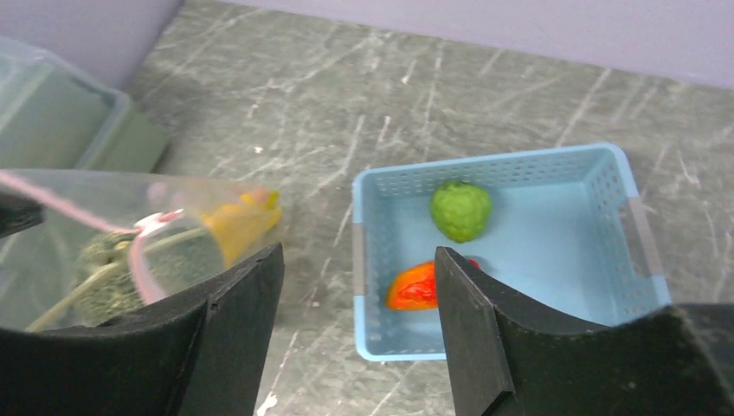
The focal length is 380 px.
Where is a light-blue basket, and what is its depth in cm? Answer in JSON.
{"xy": [563, 251], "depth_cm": 45.0}
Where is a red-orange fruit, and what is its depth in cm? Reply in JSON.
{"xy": [414, 286], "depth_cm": 42.6}
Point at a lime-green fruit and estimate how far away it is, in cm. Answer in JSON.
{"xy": [460, 211], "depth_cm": 41.9}
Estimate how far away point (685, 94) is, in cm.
49.2
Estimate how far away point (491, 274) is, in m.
0.454
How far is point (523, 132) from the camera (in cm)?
51.6
